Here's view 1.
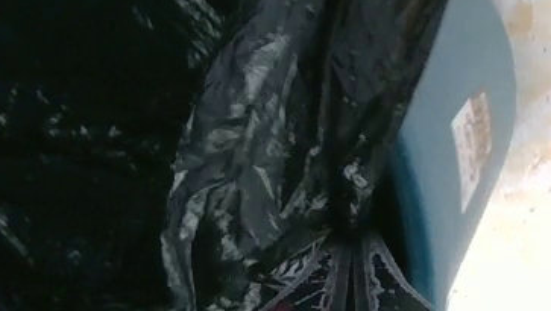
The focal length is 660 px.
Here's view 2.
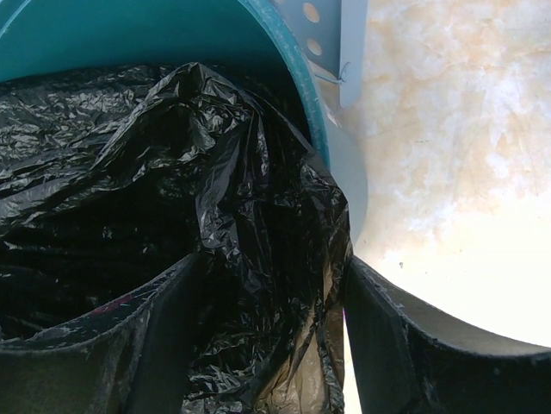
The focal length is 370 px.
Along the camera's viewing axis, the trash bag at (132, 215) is 7 inches out.
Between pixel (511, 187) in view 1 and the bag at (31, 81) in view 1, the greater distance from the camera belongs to pixel (511, 187) in view 1.
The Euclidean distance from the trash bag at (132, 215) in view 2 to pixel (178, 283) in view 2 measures 3 inches.
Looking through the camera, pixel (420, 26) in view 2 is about 15 inches away.
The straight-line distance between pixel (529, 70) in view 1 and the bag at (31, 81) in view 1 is 10 inches.
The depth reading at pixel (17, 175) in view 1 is 12 inches.
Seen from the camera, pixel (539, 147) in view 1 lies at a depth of 15 inches.
